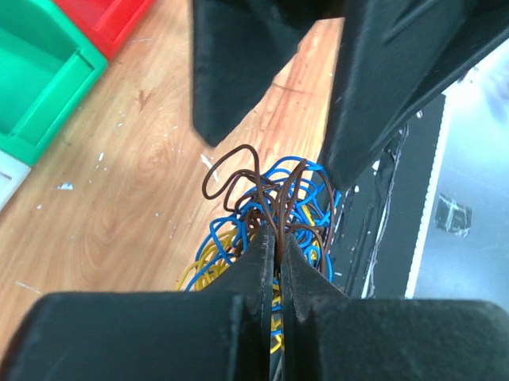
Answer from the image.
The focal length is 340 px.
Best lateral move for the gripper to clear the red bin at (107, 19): right.
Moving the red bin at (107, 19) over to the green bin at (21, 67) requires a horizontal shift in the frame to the left.
